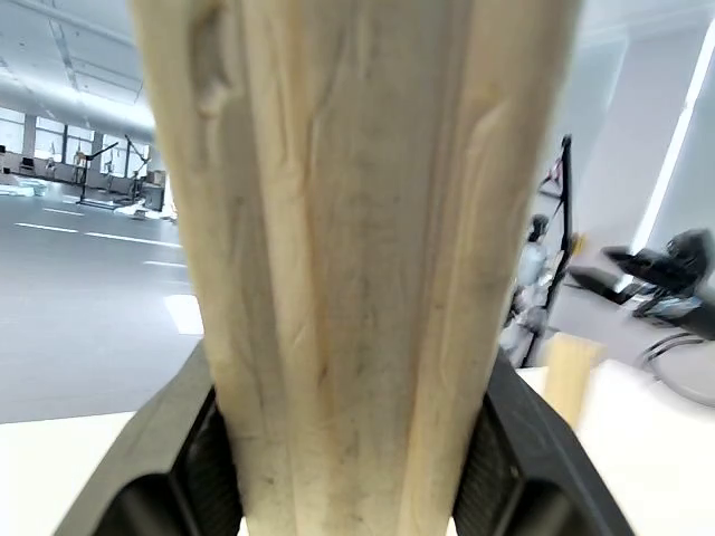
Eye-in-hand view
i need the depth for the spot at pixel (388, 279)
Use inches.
2.0 in.

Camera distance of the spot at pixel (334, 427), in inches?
2.4 in.

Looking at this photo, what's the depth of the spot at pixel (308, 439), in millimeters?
62 mm.

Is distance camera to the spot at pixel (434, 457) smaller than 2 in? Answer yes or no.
No.

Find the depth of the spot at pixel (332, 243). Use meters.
0.050 m.

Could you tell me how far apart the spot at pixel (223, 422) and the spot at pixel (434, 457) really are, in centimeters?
3.9 cm.

